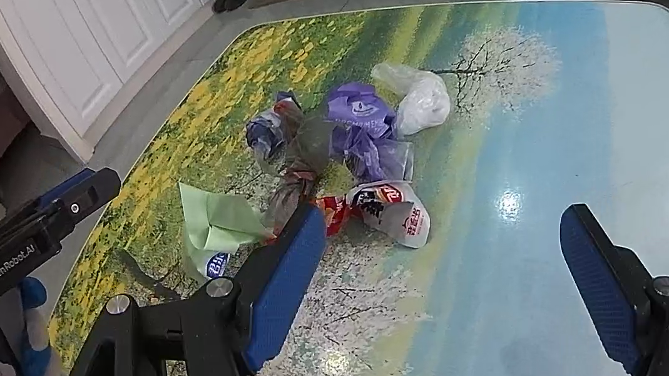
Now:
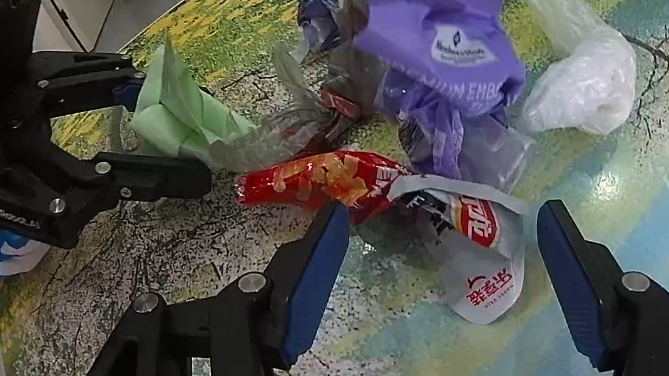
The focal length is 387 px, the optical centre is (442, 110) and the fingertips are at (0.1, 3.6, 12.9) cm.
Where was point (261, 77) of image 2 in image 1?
[239, 187]
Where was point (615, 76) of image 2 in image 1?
[434, 93]
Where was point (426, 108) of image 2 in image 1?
[356, 145]
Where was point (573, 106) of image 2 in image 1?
[418, 115]
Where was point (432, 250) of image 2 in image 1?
[380, 228]
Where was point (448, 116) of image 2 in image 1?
[367, 143]
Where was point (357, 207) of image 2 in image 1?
[334, 221]
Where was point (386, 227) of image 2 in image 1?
[354, 228]
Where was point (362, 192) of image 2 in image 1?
[333, 213]
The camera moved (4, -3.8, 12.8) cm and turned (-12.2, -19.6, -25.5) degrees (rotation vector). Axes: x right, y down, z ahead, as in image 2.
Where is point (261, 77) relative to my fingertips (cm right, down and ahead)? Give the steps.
Match in image 1: (239, 187)
Lens distortion: too large to triangulate
Depth ≈ 20.7 cm
Right of the camera ≈ -10.5 cm
Down from the camera ≈ -1.9 cm
From the fingertips = (right, down, depth) − fingertips = (-10.5, -1.9, 20.7) − (0.1, 3.6, 12.9) = (-10.6, -5.5, 7.8) cm
Would closing now pinch that exact spot? no
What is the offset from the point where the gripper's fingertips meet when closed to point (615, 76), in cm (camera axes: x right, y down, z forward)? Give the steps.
Match in image 1: (434, 93)
Lens distortion: too large to triangulate
Depth ≈ 13.9 cm
Right of the camera ≈ 6.7 cm
Down from the camera ≈ -1.3 cm
From the fingertips = (right, down, depth) − fingertips = (6.7, -1.3, 13.9) − (0.1, 3.6, 12.9) = (6.6, -4.9, 1.0) cm
Would closing now pinch that exact spot? no
